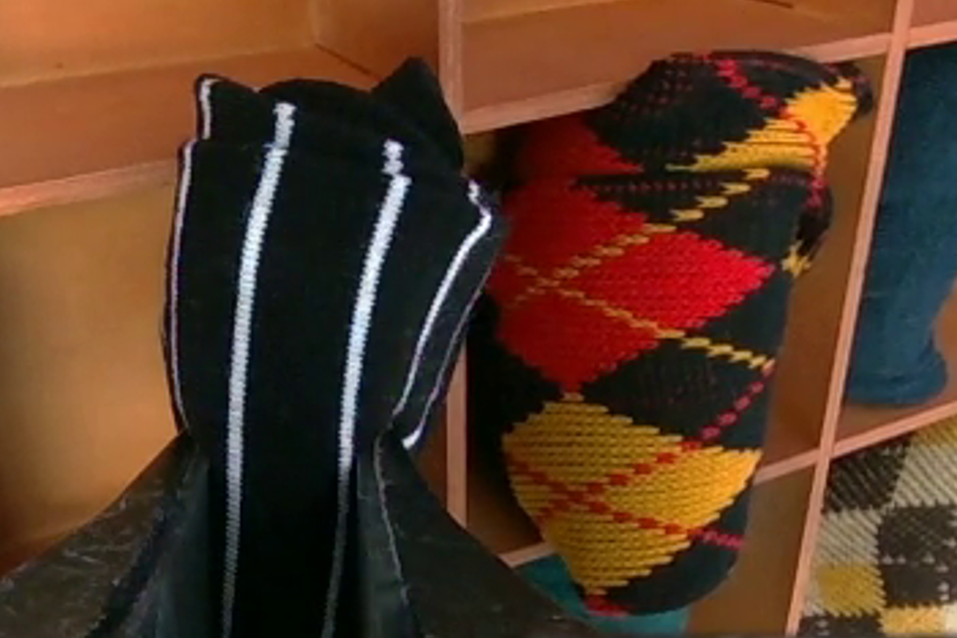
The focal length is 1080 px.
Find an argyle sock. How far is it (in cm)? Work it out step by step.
Pixel: (666, 208)
Endpoints: (566, 561), (715, 56)
Size in pixels = sqrt((715 - 566)^2 + (561 - 56)^2) = 527 px
True size: about 8.5 cm
Distance from the camera = focal length * true size / size in pixels = 1080 * 8.5 / 527 = 17.4 cm
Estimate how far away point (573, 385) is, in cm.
17.4
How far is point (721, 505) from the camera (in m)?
0.175
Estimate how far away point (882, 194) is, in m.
0.209
